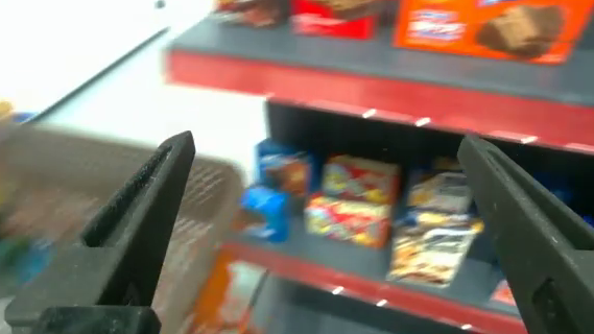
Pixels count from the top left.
**How far would I have to move to get from the spot at <569, 39> to the spot at <245, 88> in a straight line? (in cm) Number only.**
35.2

**How far would I have to move to get from the spot at <498, 300> to the spot at <335, 321> in a straight line? (in cm) Number only.**
50.2

**How far would I have to move to get from the spot at <90, 313> to the spot at <110, 321> in a straight line? (in cm) Number only.**
0.4

**Tell me how far into the scene the spot at <335, 321> sits, measured from the camera. (in cm) Number only.**
98.2

**Looking at this photo, what's the depth of the spot at <569, 39>? (in cm) Number only.**
35.5

